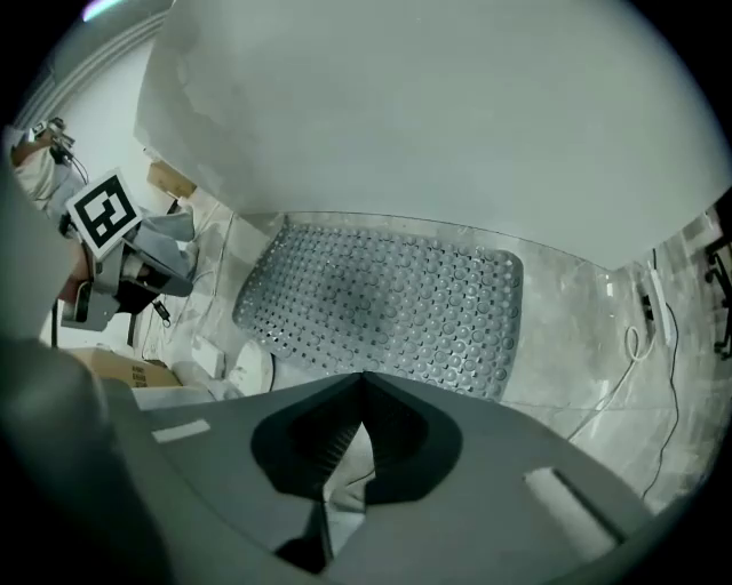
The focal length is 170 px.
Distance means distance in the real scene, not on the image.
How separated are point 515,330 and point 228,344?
747 millimetres

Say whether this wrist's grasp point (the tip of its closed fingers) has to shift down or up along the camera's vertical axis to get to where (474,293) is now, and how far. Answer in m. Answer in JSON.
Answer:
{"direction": "up", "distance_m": 0.046}

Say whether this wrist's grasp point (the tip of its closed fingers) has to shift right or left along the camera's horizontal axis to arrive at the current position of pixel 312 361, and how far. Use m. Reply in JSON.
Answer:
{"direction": "left", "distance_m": 0.107}

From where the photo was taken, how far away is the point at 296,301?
1.345 feet

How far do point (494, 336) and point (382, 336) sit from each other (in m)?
0.207

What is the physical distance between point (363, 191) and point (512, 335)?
1.346 ft

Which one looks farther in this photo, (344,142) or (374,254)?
(374,254)

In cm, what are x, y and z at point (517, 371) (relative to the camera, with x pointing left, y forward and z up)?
(-27.8, 23.7, -15.1)

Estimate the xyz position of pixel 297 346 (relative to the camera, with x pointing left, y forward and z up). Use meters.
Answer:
(0.154, 0.372, -0.132)

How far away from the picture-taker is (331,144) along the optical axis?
0.835 feet

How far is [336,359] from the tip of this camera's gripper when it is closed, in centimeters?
25.5

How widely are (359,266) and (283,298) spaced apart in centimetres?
22.0

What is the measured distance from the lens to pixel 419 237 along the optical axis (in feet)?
1.180

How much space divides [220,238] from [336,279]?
72.7 cm

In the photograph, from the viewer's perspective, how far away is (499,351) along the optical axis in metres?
0.248

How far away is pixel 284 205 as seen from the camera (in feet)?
1.647

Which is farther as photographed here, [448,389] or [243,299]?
[243,299]

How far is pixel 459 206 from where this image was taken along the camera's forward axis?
300 millimetres

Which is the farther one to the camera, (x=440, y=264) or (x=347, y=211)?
(x=347, y=211)

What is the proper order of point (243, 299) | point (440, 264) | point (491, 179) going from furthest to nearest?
1. point (243, 299)
2. point (440, 264)
3. point (491, 179)

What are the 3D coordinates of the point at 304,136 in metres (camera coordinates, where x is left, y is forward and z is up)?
(0.110, 0.245, 0.280)

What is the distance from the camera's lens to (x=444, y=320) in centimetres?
29.8

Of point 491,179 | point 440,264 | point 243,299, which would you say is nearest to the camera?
point 491,179

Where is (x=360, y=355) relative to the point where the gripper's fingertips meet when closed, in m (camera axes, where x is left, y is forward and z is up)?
(0.002, 0.221, -0.079)

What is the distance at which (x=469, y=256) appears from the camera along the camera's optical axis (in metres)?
0.316

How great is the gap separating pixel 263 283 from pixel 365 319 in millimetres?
328

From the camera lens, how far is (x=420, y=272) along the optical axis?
13.27 inches
